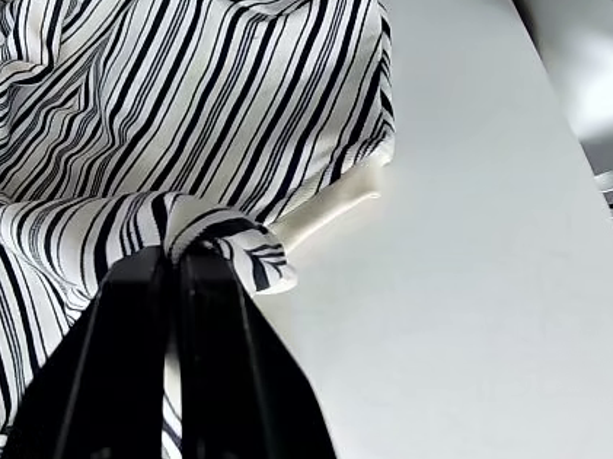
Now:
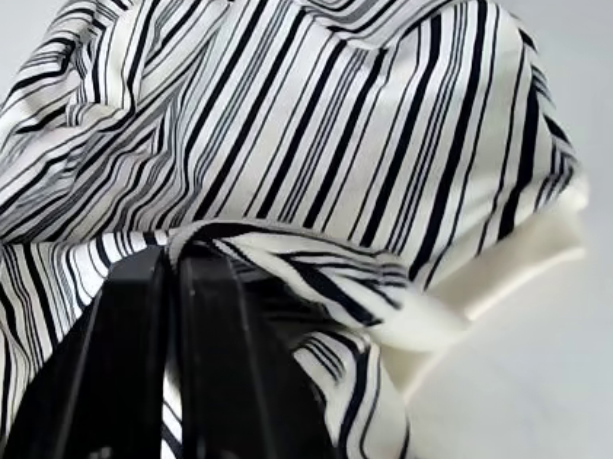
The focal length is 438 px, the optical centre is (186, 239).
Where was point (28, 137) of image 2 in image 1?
out of view
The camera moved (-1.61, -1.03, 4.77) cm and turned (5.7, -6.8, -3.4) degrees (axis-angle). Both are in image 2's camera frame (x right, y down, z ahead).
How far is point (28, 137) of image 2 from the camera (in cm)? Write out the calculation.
Match in image 1: out of view, so can't triangulate
Depth by eye: about 20.6 cm
